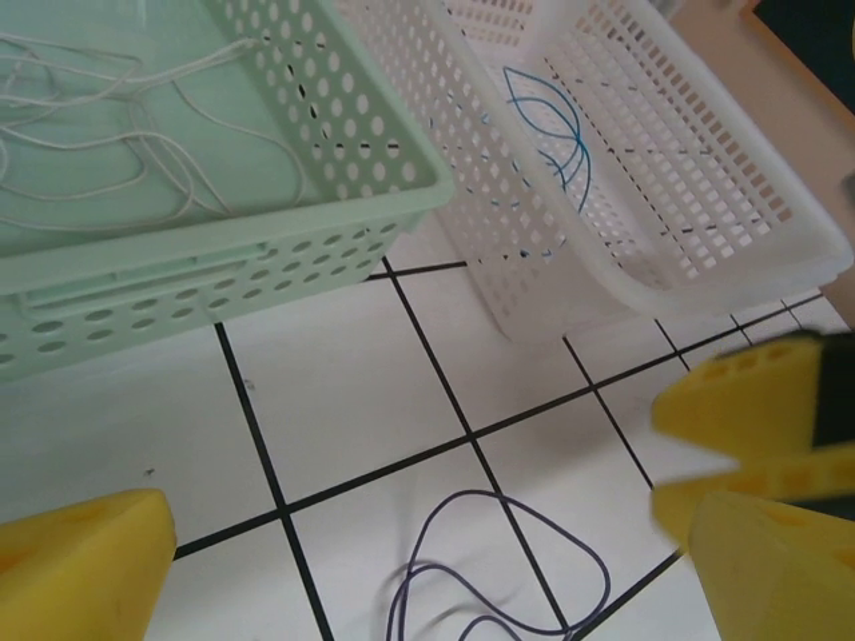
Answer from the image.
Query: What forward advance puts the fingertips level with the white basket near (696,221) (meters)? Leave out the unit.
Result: 0.334
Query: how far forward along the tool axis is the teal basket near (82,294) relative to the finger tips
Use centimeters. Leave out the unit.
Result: 7.4
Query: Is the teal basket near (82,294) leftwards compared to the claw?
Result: yes
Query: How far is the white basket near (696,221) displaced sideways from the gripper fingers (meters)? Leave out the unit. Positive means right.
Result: 0.208
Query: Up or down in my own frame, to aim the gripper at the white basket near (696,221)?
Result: down
